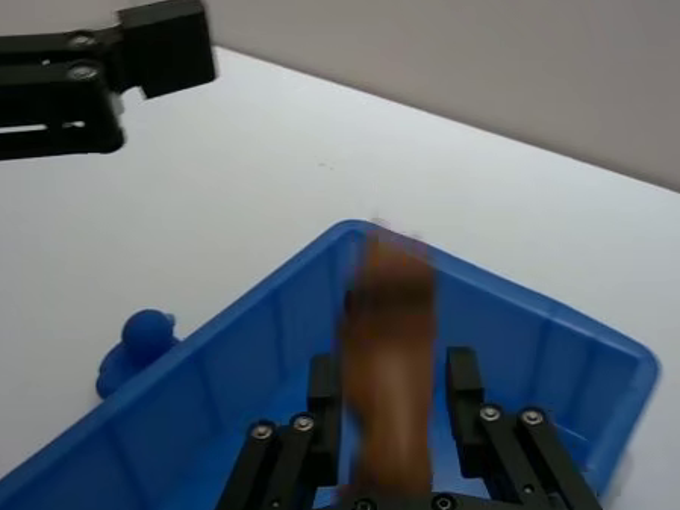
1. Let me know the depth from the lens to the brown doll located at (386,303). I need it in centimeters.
16.8 cm
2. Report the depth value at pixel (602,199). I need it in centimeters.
46.7 cm
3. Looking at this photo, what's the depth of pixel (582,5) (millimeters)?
450 mm
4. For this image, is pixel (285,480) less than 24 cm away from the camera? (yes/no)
yes
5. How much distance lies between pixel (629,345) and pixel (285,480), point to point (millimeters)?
190 mm
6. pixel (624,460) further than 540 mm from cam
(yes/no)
no
